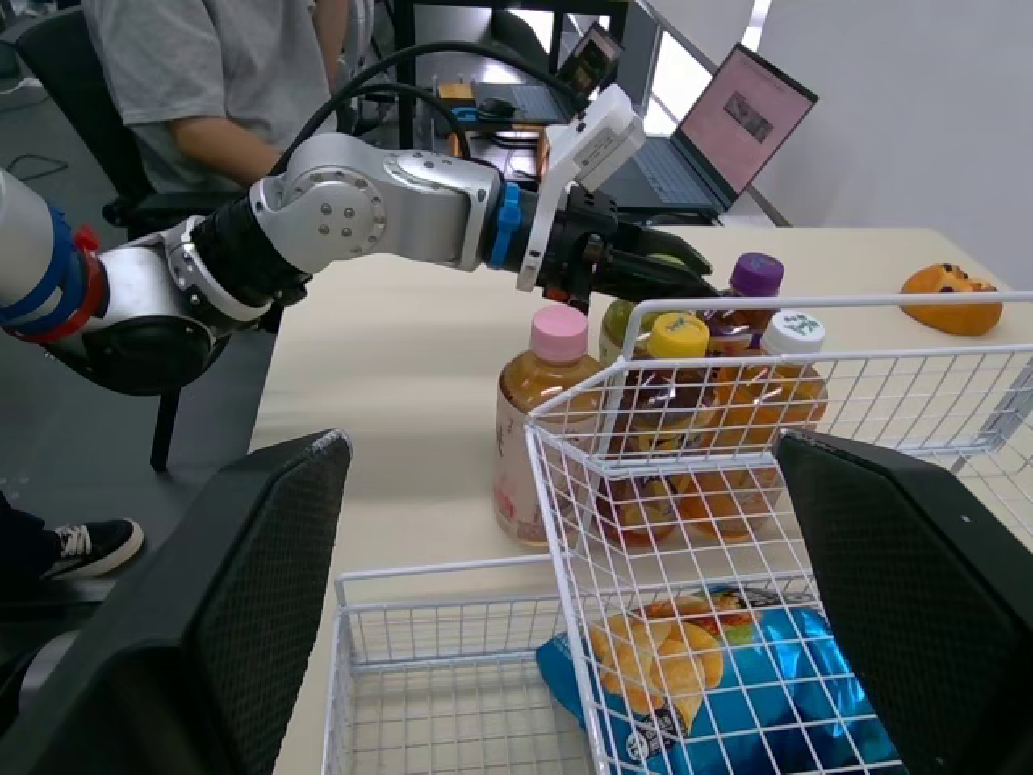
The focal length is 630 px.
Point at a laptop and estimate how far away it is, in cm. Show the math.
Position in the image: (769, 104)
Opposite edges: (650, 212), (783, 73)
Apparent size = √((783 - 650)² + (212 - 73)²) = 192 px
Actual size ≈ 32.3 cm
Depth = focal length · actual size / apparent size = 630 · 32.3 / 192 = 106.0 cm
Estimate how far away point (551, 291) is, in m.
0.365
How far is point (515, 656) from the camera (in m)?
0.349
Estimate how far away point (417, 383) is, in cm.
50.9
